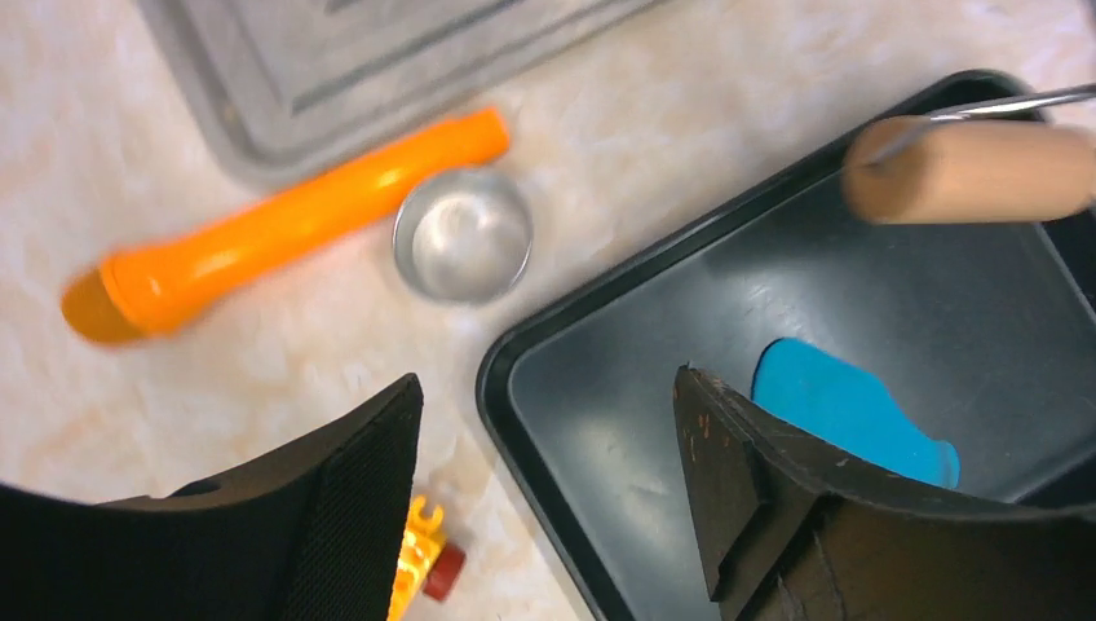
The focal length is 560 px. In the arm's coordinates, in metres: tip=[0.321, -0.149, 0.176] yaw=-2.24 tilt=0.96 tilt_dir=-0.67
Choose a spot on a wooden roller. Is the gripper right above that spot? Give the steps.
Wooden roller: at (988, 171)
Where the gripper would land: (556, 371)
Offset right in the picture ≈ 0.152 m
Offset up in the picture ≈ 0.073 m
Picture right, in the arm's axes = (cos(yaw), sin(yaw)) = (cos(-2.24), sin(-2.24)) = (-0.620, -0.784)
Picture up, in the arm's axes = (-sin(yaw), cos(yaw)) = (0.784, -0.620)
Move = offset right · picture right + offset up · picture up = 0.152 · (-0.620, -0.784) + 0.073 · (0.784, -0.620) = (-0.037, -0.164) m
Goal = tip + move = (0.321, -0.149) + (-0.037, -0.164) = (0.284, -0.313) m
Distance to move = √((-0.037)² + (-0.164)²) = 0.168 m
Lined up (within 0.02 m)? 0.168 ≥ 0.02, so no
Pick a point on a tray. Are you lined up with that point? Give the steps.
Tray: at (949, 307)
Where the gripper would land: (556, 371)
Offset right in the picture ≈ 0.225 m
Offset up in the picture ≈ 0.038 m
Picture right, in the arm's axes = (cos(yaw), sin(yaw)) = (cos(-2.24), sin(-2.24)) = (-0.620, -0.784)
Picture up, in the arm's axes = (-sin(yaw), cos(yaw)) = (0.784, -0.620)
Move = offset right · picture right + offset up · picture up = 0.225 · (-0.620, -0.784) + 0.038 · (0.784, -0.620) = (-0.110, -0.200) m
Goal = tip + move = (0.321, -0.149) + (-0.110, -0.200) = (0.211, -0.349) m
Distance to move = √((-0.110)² + (-0.200)²) = 0.228 m
Lined up (within 0.02 m)? 0.228 ≥ 0.02, so no
